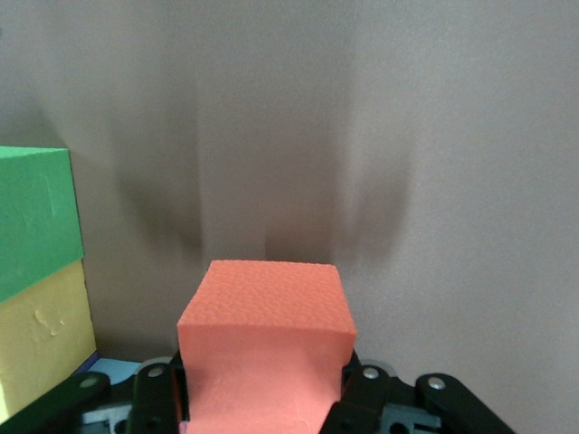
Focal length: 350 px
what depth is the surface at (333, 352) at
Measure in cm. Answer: Depth: 11.7 centimeters.
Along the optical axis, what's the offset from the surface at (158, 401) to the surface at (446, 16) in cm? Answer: Just about 5.2 centimeters.
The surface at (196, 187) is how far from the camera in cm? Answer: It's about 17.8 centimeters away.
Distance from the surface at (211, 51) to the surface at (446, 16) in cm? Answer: Straight line: 10.3 centimeters.
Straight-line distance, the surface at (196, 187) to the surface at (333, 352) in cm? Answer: ~10.6 centimeters
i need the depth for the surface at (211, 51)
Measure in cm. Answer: That's 16.0 centimeters.
